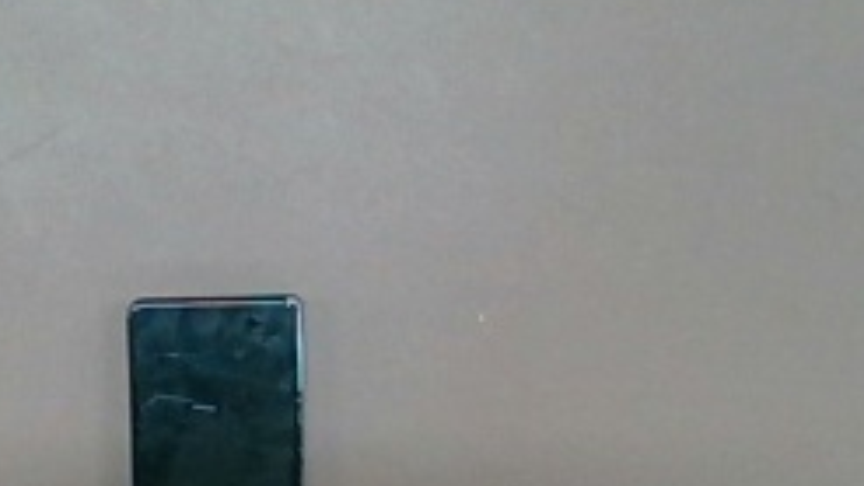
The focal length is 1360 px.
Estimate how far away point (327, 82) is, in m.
0.552
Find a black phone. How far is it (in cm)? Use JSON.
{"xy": [211, 361], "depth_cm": 56.3}
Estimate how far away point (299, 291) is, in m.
0.563
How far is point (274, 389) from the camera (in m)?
0.563
